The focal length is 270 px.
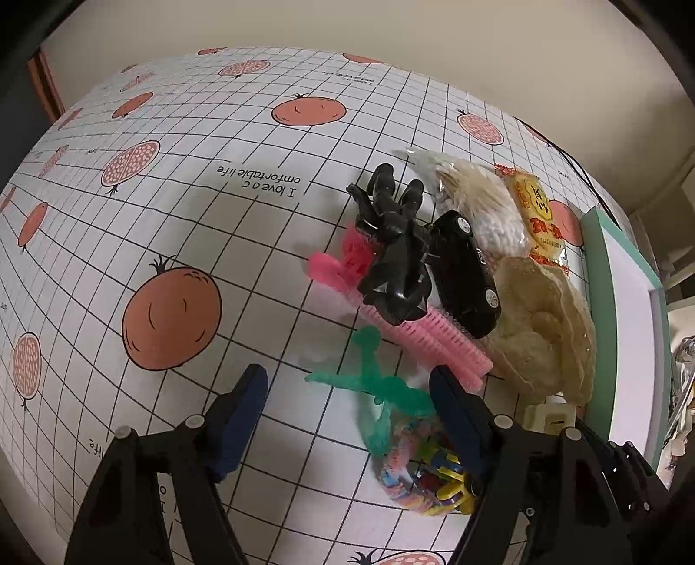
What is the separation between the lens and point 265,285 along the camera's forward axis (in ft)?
0.471

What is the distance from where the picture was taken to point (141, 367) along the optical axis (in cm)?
11.6

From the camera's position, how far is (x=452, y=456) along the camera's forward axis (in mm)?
98

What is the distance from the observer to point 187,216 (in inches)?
6.02

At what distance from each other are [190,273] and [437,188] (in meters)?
0.179

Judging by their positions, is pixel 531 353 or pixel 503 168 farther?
pixel 503 168

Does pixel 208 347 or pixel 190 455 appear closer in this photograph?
pixel 190 455

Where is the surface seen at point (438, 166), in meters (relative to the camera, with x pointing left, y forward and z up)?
(-0.066, 0.168, 0.096)

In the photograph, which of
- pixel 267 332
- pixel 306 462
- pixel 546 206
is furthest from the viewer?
pixel 546 206

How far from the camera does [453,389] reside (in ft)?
0.283

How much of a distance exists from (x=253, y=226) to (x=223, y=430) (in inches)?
4.88

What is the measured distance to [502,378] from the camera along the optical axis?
13.0cm

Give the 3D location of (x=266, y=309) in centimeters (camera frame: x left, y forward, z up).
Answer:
(4.3, 13.9, -0.6)

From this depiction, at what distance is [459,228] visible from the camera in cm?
13.3

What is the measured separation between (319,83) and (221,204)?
205 millimetres

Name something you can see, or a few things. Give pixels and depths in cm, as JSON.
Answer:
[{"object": "table", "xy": [183, 208], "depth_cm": 15.4}]

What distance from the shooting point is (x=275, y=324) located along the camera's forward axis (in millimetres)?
137

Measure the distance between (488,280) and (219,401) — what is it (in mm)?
134
